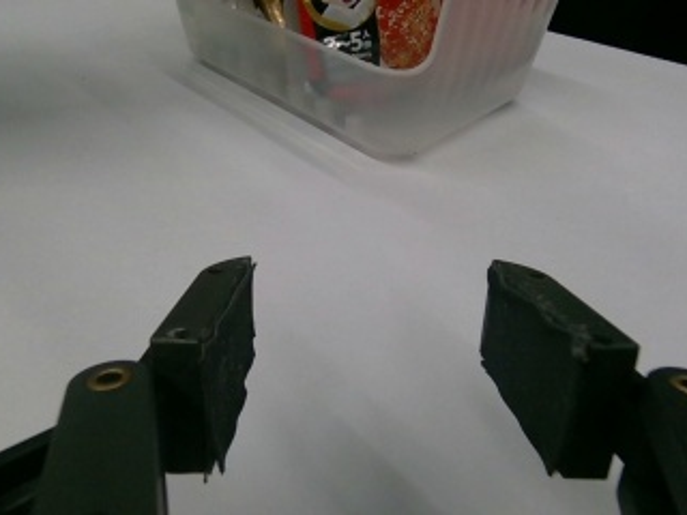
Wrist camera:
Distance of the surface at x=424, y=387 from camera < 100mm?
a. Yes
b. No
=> b
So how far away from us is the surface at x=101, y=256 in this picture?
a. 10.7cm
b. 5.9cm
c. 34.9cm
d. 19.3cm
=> d
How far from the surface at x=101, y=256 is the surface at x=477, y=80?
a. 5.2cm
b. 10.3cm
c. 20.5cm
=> c
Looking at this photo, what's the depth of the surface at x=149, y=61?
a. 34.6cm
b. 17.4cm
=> a
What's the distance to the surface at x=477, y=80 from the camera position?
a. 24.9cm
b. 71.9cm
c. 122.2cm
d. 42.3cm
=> a
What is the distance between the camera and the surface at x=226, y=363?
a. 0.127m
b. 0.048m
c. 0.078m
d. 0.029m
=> c
